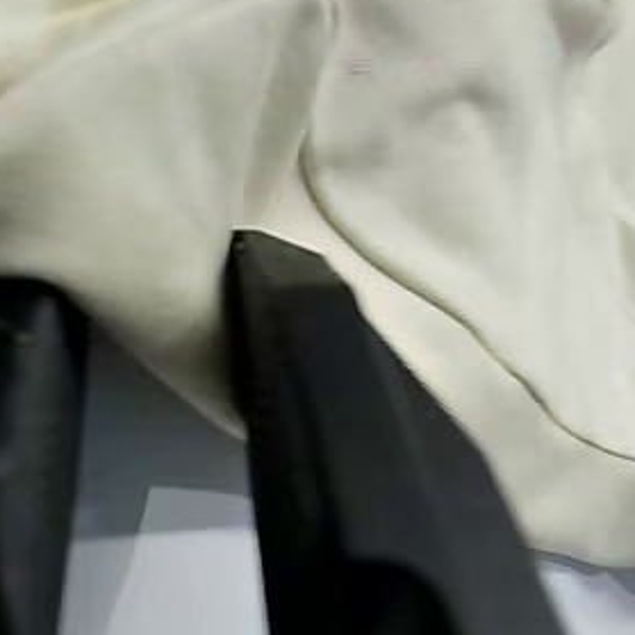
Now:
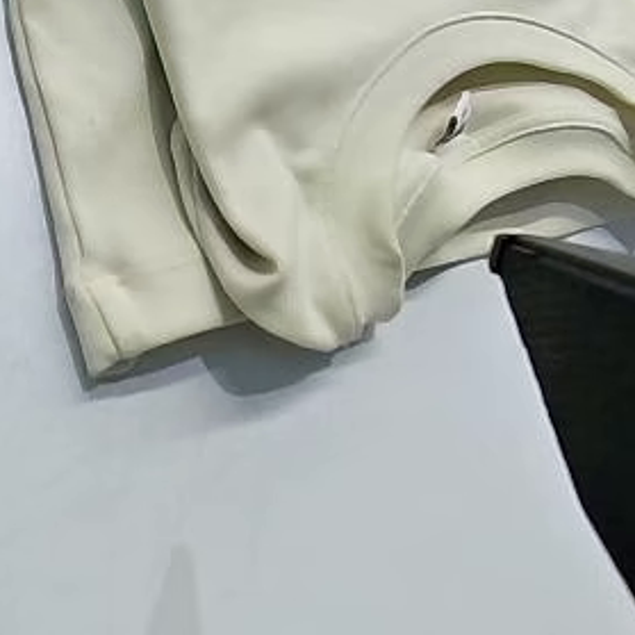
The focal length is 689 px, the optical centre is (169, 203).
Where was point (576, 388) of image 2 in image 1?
on the gripper
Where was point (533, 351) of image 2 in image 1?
on the gripper
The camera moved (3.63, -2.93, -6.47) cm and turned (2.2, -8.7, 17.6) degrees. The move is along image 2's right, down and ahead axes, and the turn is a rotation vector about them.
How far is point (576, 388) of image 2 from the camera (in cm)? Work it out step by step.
In image 1: it moves with the camera, so can't triangulate
Depth by eye ≈ 8.0 cm
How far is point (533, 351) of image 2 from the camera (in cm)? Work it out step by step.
In image 1: it moves with the camera, so can't triangulate
Depth by eye ≈ 9.1 cm
